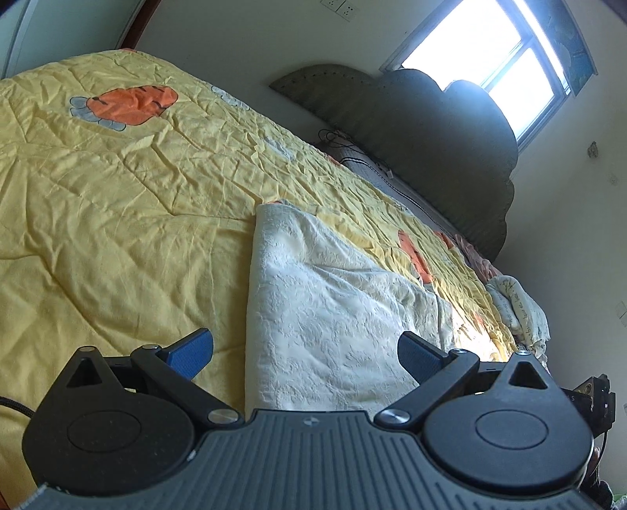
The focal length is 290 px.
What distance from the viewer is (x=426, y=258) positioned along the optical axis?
0.670 metres

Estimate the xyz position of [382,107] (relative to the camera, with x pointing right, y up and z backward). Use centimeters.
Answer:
(37.4, 79.2, -130.4)

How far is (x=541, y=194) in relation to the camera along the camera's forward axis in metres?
1.769

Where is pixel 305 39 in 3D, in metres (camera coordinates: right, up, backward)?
(-0.019, 1.045, -1.074)

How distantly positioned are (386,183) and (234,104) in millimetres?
808

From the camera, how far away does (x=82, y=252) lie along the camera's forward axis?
14.9cm

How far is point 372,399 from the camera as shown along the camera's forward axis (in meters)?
0.203

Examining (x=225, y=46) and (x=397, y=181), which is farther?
(x=397, y=181)

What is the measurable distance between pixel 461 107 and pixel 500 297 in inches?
41.36

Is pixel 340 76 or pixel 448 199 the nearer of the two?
pixel 340 76

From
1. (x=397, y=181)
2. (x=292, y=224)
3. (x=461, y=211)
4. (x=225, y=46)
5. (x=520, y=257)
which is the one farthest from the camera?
(x=520, y=257)

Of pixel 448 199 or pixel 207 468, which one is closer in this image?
pixel 207 468

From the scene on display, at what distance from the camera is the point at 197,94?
0.466m

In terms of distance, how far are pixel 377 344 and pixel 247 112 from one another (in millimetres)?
552

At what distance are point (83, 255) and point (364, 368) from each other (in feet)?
0.739

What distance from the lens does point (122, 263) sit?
6.63 inches

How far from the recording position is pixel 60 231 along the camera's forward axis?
14.4 centimetres

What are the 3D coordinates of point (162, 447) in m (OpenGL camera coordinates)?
(-0.030, -0.038, -0.046)

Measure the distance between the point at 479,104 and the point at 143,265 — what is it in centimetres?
181.1

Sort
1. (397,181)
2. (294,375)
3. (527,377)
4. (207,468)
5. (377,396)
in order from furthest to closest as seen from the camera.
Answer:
(397,181), (377,396), (294,375), (527,377), (207,468)

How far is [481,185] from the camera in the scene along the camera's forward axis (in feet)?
5.452

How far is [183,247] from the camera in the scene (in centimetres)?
21.7

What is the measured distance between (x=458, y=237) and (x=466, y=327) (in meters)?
1.184
